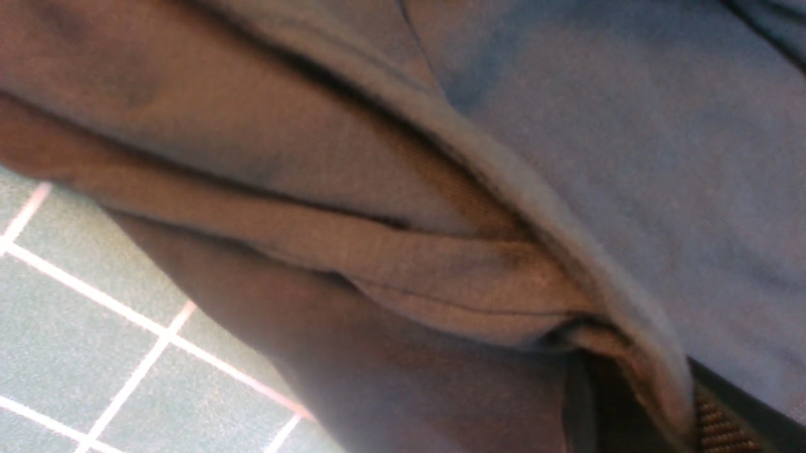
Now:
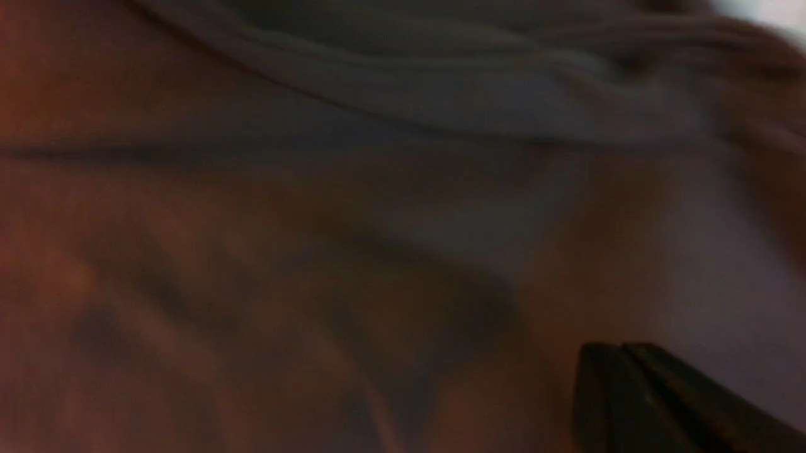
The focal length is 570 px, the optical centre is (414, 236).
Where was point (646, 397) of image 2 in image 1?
on the gripper
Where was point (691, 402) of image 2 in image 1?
on the gripper
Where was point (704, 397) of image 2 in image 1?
on the gripper
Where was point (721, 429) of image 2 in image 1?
on the gripper
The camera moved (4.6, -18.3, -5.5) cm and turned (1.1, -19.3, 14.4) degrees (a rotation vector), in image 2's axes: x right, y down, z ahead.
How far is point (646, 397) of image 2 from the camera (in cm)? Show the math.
Match in image 1: it moves with the camera, so can't triangulate
Depth ≈ 9.1 cm
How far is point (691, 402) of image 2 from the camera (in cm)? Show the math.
Match in image 1: it moves with the camera, so can't triangulate
Depth ≈ 8.9 cm
